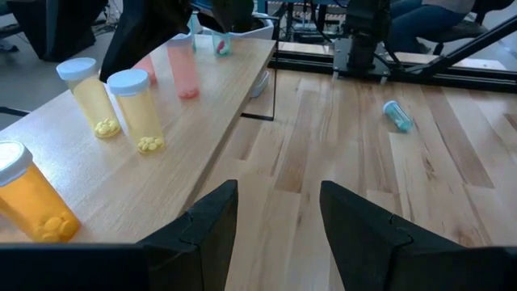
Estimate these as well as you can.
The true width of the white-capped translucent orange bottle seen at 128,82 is 0.023m.
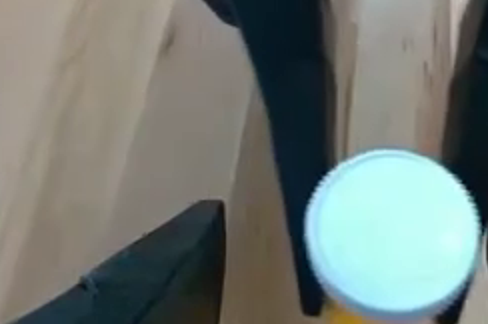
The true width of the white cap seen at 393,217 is 0.024m.
